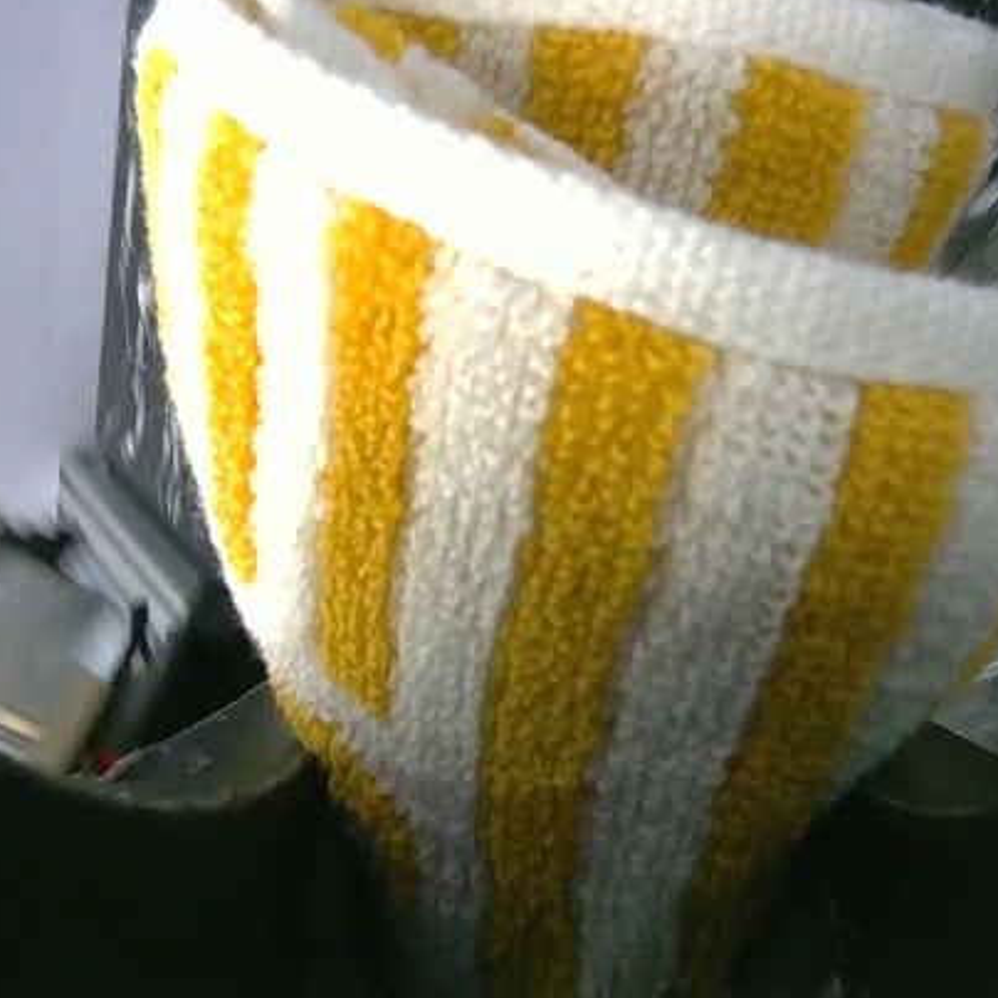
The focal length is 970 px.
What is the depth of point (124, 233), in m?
0.599
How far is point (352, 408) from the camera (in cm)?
6.2
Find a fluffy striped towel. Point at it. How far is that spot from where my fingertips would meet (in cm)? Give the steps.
Where the fingertips would meet: at (571, 581), depth ≈ 14.9 cm
Fluffy striped towel: at (618, 480), depth ≈ 5.9 cm
Ahead = object depth − fingertip depth = 5.9 − 14.9 = -9.0 cm
Right of the fingertips ≈ 0.4 cm
Down from the fingertips ≈ -1.8 cm
Distance = √(ahead² + right² + down²) = √((-9.0)² + 0.4² + (-1.8)²) = 9.2 cm
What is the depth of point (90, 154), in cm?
61.8
